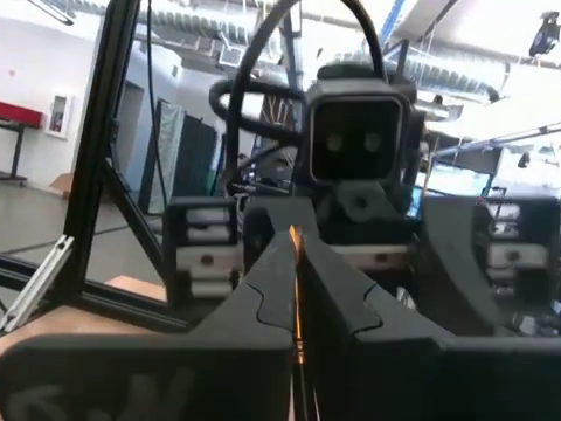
From the viewpoint of this photo, the spot at pixel column 472, row 73 is 4.33 metres away.
Of the spot at pixel column 199, row 153 and the spot at pixel column 383, row 326, the more remote from the camera is the spot at pixel column 199, row 153.
The distance from the spot at pixel column 120, row 204 to the spot at pixel column 92, row 21 is 5.24 metres.
The distance between the lens and the spot at pixel column 92, row 21 is 4.69 metres.
The camera is separated from the spot at pixel column 120, row 204 by 0.55 metres.
